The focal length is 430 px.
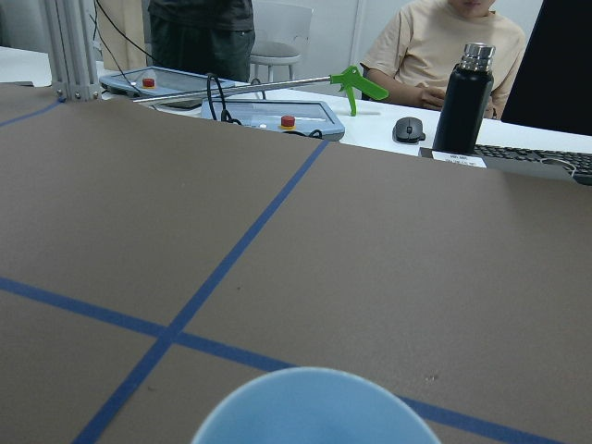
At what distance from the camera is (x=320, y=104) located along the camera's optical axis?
1043mm

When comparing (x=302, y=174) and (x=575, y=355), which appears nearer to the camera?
(x=575, y=355)

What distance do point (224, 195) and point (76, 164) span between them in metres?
0.18

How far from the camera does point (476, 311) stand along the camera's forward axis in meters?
0.31

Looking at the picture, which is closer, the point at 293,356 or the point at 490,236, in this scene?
the point at 293,356

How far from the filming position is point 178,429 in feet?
0.70

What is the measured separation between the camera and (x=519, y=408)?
0.785 ft

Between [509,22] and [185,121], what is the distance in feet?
4.20

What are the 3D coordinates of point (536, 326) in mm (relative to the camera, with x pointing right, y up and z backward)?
(170, -75, -301)

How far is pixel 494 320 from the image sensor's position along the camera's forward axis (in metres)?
0.30

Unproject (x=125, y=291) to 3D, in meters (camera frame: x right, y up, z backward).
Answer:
(-0.120, -0.050, -0.299)

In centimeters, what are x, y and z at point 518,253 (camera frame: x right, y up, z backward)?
(20.0, -3.0, -38.4)

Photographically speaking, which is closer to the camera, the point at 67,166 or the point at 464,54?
the point at 67,166

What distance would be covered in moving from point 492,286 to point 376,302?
0.334ft

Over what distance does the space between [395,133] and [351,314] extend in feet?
2.36

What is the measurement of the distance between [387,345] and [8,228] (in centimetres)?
32.1

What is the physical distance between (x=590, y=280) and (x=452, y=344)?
16.5 cm

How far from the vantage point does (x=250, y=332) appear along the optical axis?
27.5 centimetres

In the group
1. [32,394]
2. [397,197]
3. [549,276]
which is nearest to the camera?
[32,394]

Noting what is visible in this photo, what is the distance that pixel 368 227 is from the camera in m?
0.41

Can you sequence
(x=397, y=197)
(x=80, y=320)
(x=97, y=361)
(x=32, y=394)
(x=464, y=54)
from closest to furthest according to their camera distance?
(x=32, y=394), (x=97, y=361), (x=80, y=320), (x=397, y=197), (x=464, y=54)

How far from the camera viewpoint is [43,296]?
0.29 m

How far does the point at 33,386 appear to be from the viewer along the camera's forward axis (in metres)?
0.23
